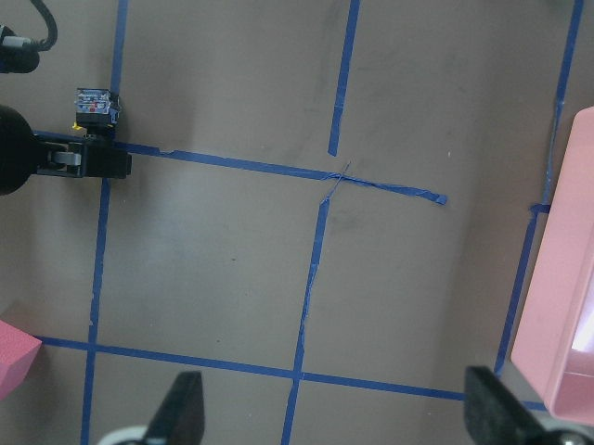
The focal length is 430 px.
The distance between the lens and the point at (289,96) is 463 mm.
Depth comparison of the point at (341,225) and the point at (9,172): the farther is the point at (341,225).
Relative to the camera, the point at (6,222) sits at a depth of 482 mm.
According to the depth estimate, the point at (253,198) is 478 mm from the camera.
